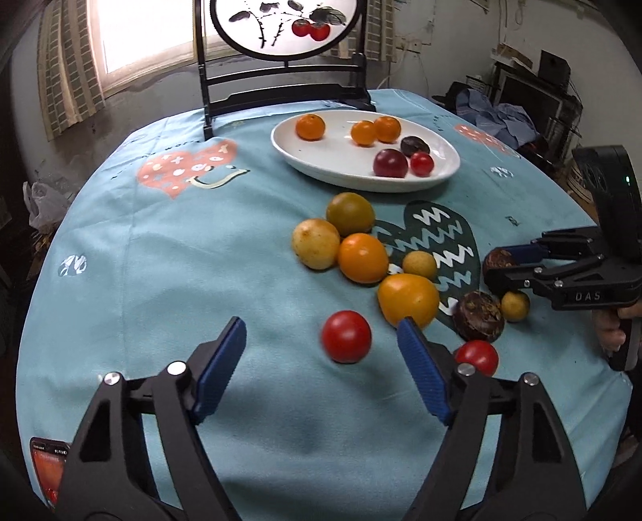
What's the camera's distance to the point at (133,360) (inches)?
Approx. 4.9 inches.
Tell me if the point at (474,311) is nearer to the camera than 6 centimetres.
No.
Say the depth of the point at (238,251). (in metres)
Approx. 0.196 metres.
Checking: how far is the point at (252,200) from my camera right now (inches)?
Approx. 9.5 inches.
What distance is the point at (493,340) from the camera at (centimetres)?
Approx. 13.2 centimetres.
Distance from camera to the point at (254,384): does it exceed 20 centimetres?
No.
